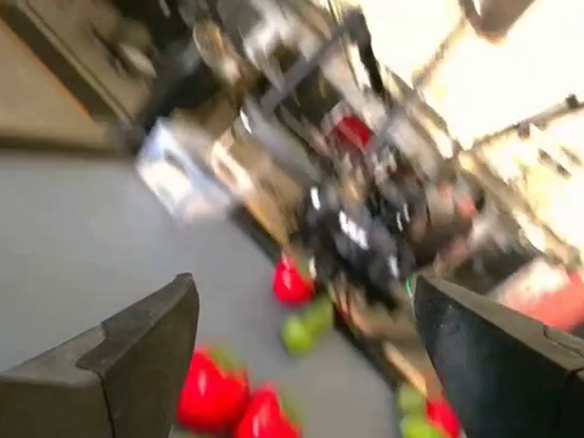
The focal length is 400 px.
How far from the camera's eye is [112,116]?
302.4 centimetres

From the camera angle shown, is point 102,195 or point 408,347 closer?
point 102,195

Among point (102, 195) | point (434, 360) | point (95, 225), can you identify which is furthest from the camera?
point (102, 195)

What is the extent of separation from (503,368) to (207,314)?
1.418 feet

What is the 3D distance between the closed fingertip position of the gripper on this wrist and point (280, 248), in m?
0.718

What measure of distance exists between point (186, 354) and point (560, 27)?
346.5cm

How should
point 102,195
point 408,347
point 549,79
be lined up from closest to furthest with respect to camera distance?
point 102,195
point 408,347
point 549,79

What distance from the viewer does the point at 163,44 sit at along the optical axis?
416.8 centimetres

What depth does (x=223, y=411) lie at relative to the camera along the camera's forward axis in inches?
12.44

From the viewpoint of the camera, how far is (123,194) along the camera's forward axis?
0.529 meters

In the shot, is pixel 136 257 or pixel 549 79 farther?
pixel 549 79

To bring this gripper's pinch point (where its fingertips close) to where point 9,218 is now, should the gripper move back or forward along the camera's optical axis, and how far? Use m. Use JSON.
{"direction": "forward", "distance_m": 0.237}

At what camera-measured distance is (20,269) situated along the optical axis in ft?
1.040

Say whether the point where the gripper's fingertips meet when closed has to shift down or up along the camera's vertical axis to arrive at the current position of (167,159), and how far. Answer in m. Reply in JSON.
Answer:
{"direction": "up", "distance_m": 0.111}

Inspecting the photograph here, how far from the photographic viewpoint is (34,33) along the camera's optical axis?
298.8cm

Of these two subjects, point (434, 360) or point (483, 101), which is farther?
point (483, 101)

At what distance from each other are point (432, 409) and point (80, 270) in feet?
2.035

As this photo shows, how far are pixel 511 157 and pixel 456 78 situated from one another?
0.738m

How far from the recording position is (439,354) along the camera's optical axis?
94 millimetres

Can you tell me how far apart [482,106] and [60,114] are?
297.1 centimetres

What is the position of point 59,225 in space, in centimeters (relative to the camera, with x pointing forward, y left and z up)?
(39.0, 23.9, -0.7)

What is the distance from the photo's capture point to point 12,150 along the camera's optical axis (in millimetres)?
422

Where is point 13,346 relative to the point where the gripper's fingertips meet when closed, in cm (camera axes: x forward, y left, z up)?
(15.7, 20.2, -7.0)

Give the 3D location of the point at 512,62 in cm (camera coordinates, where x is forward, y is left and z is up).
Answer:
(287.8, -157.1, 111.5)

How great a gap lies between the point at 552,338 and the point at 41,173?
1.619 feet

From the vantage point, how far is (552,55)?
278.5 cm

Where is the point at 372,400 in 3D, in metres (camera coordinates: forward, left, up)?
(0.636, -0.129, -0.293)
